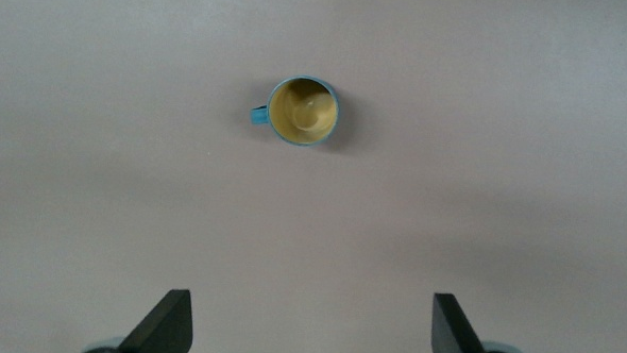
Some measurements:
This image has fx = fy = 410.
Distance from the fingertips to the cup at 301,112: 17 inches.
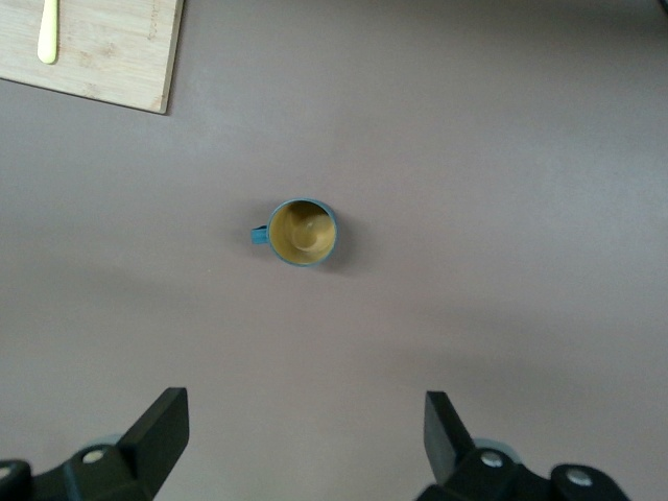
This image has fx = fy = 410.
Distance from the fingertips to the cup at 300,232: 16 inches.
